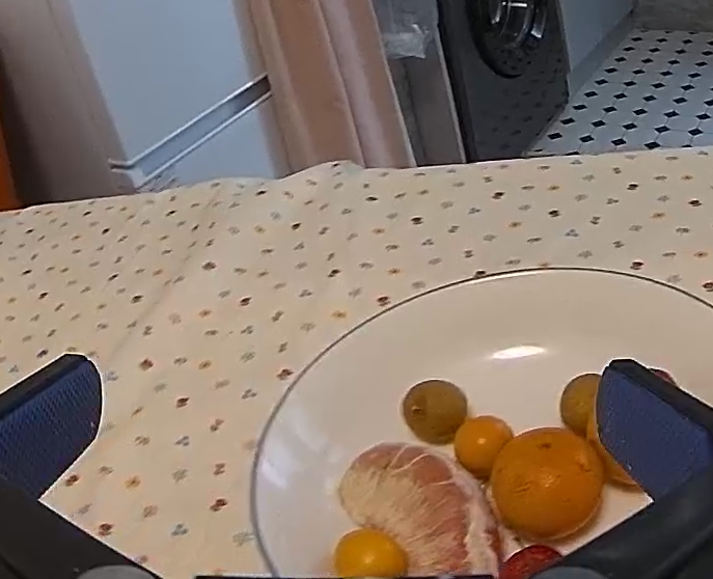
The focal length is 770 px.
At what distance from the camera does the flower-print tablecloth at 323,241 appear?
The flower-print tablecloth at 323,241 is at a depth of 49.8 centimetres.

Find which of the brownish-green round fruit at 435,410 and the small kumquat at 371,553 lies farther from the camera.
Of the two, the brownish-green round fruit at 435,410 and the small kumquat at 371,553, the farther is the brownish-green round fruit.

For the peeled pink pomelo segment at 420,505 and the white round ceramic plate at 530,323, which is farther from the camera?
Between the peeled pink pomelo segment at 420,505 and the white round ceramic plate at 530,323, the greater distance from the camera belongs to the white round ceramic plate.

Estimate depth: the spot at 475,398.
Seen from the camera, the spot at 475,398 lies at a depth of 34.0 centimetres.

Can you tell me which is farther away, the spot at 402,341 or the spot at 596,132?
From the camera's viewpoint, the farther of the spot at 402,341 and the spot at 596,132 is the spot at 596,132.

